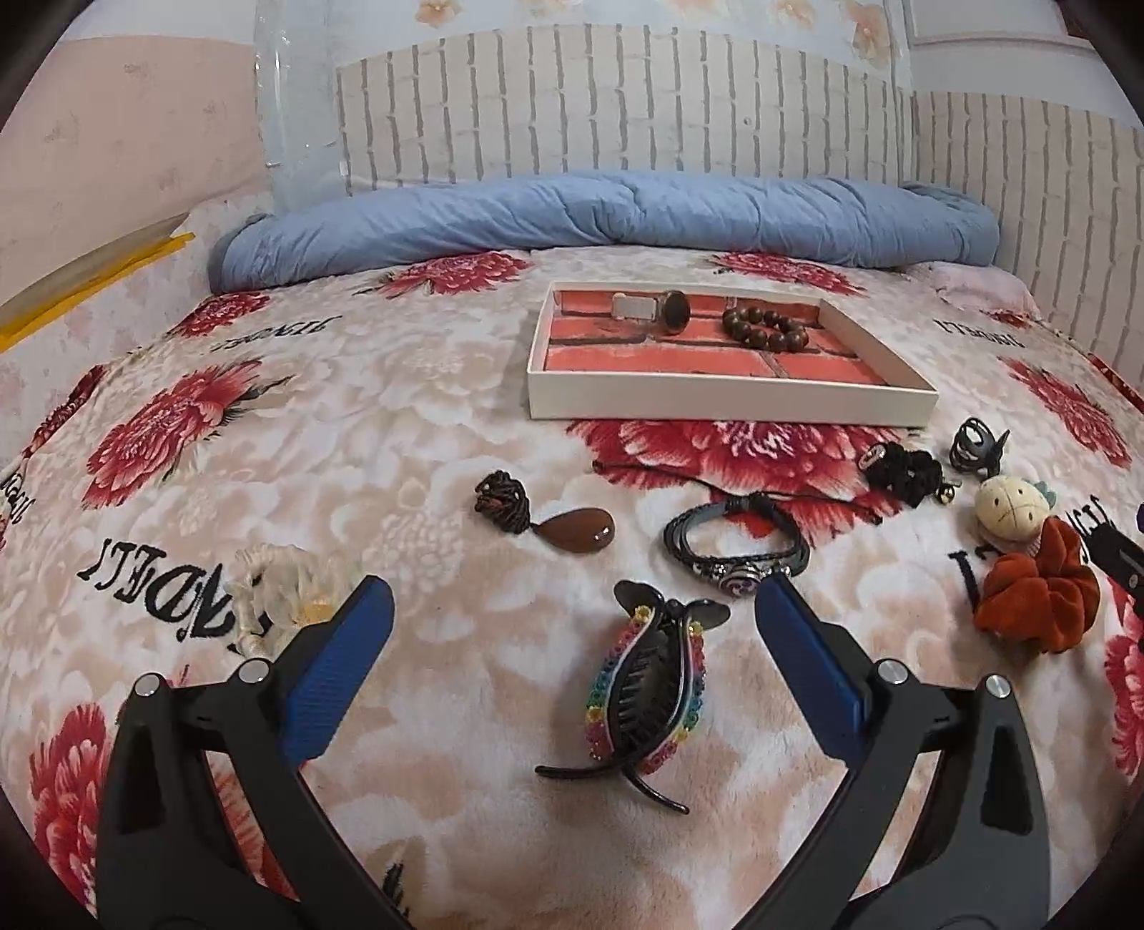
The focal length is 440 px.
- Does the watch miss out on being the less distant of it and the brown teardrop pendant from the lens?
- Yes.
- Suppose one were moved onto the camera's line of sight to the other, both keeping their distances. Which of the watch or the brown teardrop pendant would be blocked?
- The watch.
